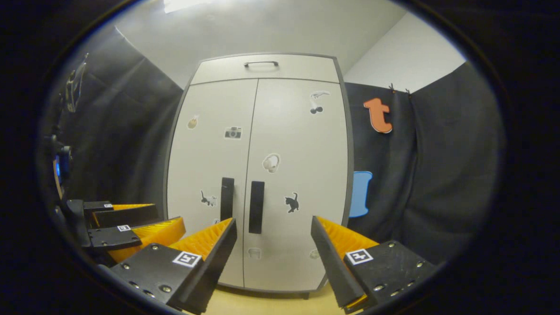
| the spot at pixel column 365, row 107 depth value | 81.1 cm. |
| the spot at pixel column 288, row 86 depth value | 40.0 cm. |
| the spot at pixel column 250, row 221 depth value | 31.1 cm. |
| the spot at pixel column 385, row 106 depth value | 78.9 cm. |
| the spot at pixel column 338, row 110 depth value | 37.9 cm. |
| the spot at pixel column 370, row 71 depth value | 127.7 cm. |
